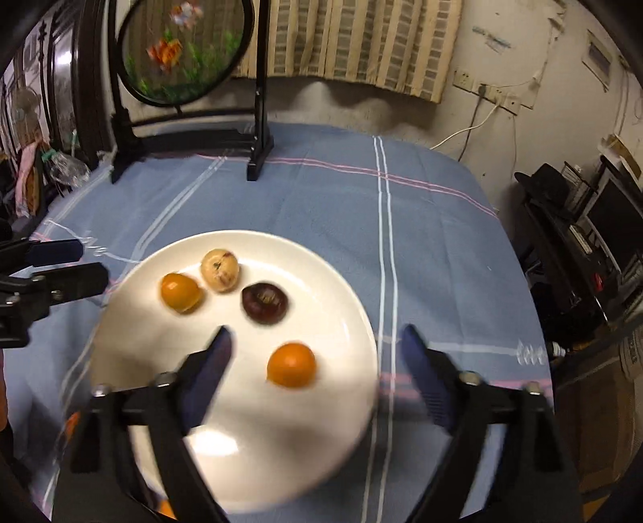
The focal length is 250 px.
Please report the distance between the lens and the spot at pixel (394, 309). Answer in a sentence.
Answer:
It's roughly 23.3 cm from the lens.
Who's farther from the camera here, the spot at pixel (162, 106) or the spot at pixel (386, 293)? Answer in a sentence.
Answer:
I think the spot at pixel (162, 106).
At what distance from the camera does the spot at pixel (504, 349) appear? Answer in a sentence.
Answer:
It's 20.0 cm away.
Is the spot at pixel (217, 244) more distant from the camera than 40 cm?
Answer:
no
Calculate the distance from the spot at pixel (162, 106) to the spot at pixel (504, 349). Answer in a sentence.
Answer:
They're about 65.5 cm apart.
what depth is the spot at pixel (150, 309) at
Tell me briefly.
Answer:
About 20.6 cm.
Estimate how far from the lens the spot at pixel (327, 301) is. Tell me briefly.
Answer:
About 22.0 cm from the camera.
